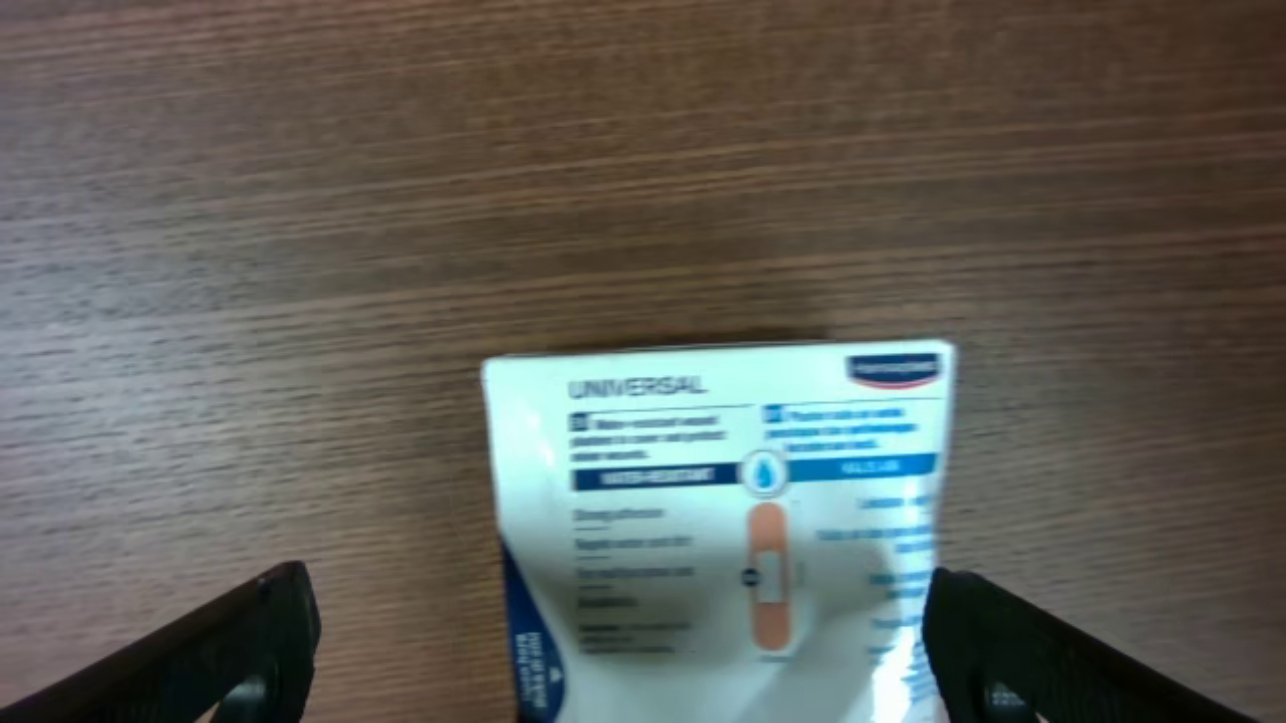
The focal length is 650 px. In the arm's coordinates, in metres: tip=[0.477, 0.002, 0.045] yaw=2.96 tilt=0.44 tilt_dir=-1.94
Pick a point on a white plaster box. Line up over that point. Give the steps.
White plaster box: at (724, 511)
Spot straight below the gripper: (629, 569)
Error right in the picture ≈ 0.015 m
Error up in the picture ≈ 0.010 m
Picture right, in the arm's axes = (cos(yaw), sin(yaw)) = (cos(2.96), sin(2.96)) = (-0.984, 0.181)
Picture up, in the arm's axes = (-sin(yaw), cos(yaw)) = (-0.181, -0.984)
Move = error right * picture right + error up * picture up = 0.015 * (-0.984, 0.181) + 0.010 * (-0.181, -0.984) = (-0.017, -0.007) m
Goal = tip + move = (0.477, 0.002) + (-0.017, -0.007) = (0.460, -0.005) m
Length of the move = sqrt((-0.017)^2 + (-0.007)^2) = 0.018 m
Lined up already (within 0.02 m)? 0.018 < 0.02, so yes
